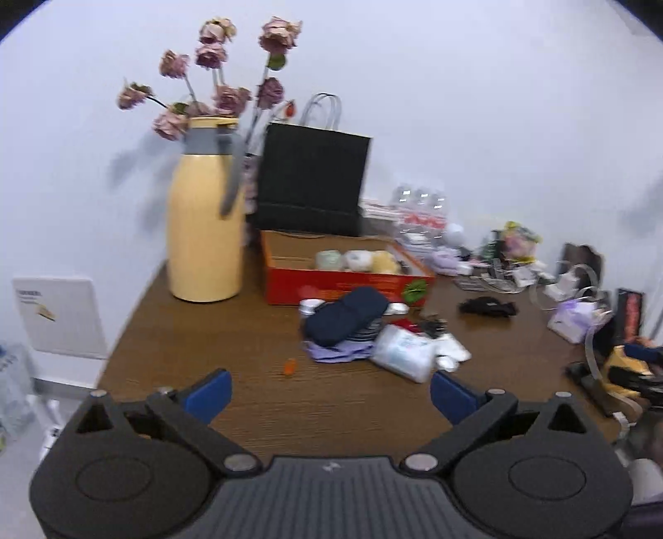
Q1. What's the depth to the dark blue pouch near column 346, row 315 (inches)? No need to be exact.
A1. 18in

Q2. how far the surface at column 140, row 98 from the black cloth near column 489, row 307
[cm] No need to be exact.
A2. 89cm

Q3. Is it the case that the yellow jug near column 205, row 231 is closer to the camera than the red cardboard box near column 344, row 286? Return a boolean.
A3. true

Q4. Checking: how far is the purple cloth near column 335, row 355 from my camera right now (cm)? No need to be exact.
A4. 42cm

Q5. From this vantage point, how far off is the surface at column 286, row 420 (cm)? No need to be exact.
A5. 31cm

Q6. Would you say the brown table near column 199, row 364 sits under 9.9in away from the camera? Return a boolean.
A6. false

